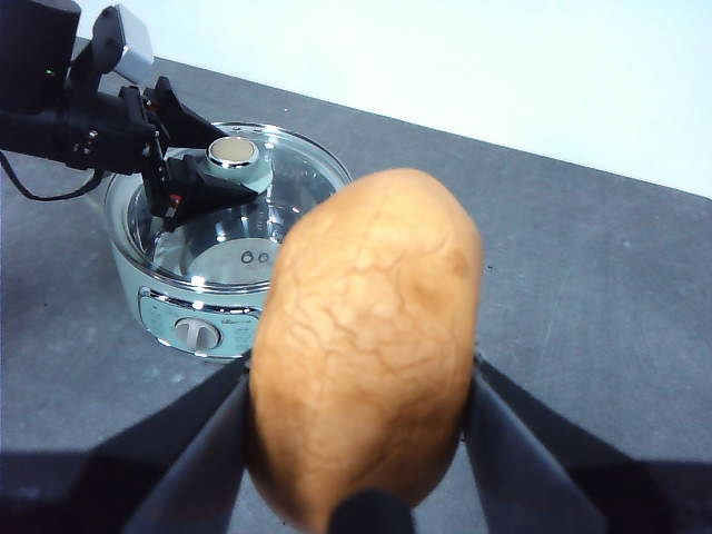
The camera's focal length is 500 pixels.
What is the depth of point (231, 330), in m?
0.443
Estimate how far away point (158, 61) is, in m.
0.894
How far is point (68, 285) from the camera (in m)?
0.562
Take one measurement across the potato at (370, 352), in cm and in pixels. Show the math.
True size ~ 4.8 cm
Edges: (254, 342), (473, 361)
Size in the image = sqrt((473 - 254)**2 + (361 - 342)**2) = 220 px
